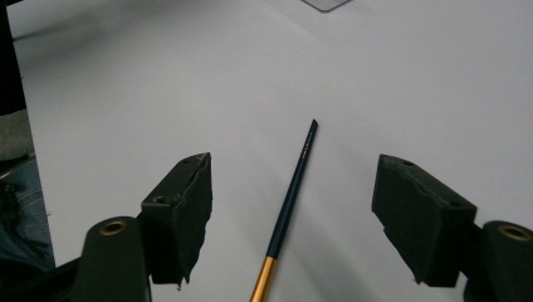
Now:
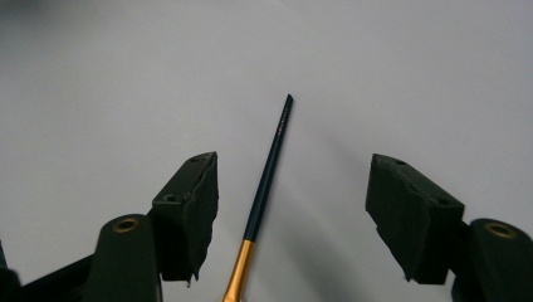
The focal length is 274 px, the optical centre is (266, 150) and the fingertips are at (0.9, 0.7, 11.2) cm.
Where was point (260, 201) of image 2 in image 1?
[283, 219]
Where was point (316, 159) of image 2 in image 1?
[339, 182]
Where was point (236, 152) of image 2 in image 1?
[262, 173]
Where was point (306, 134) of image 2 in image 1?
[329, 157]
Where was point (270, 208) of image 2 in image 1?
[293, 227]
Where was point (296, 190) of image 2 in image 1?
[318, 211]
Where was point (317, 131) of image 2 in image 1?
[341, 155]
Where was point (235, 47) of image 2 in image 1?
[266, 73]
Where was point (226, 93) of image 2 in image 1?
[255, 116]
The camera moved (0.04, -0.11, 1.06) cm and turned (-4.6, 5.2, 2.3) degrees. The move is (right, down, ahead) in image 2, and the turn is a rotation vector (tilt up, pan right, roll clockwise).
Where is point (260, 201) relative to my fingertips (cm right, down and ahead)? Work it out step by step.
In image 1: (283, 219)
Lens distortion: small
Without the rotation = (283, 219) rotated by (4.6, -5.2, -2.3) degrees = (260, 196)
Shift in y = 196 - 201 = -5 px, too small to triangulate
Estimated depth ≈ 16.6 cm
Right of the camera = (x - centre x) × depth / focal length = (260 - 266) × 16.6 / 274 = -0.4 cm
Down from the camera = (y - centre y) × depth / focal length = (201 - 150) × 16.6 / 274 = 3.1 cm
Offset = (right, down, depth) - fingertips = (-0.4, 3.1, 16.6) - (0.9, 0.7, 11.2) = (-1.3, 2.4, 5.4) cm
Between the fingers? no
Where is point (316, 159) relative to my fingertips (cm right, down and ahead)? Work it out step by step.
In image 1: (339, 182)
Lens distortion: small
Without the rotation = (339, 182) rotated by (4.6, -5.2, -2.3) degrees = (313, 157)
Shift in x = 313 - 316 = -3 px, too small to triangulate
Estimated depth ≈ 17.9 cm
Right of the camera = (x - centre x) × depth / focal length = (316 - 266) × 17.9 / 274 = 3.3 cm
Down from the camera = (y - centre y) × depth / focal length = (159 - 150) × 17.9 / 274 = 0.6 cm
Offset = (right, down, depth) - fingertips = (3.3, 0.6, 17.9) - (0.9, 0.7, 11.2) = (2.4, -0.1, 6.7) cm
Between the fingers? no
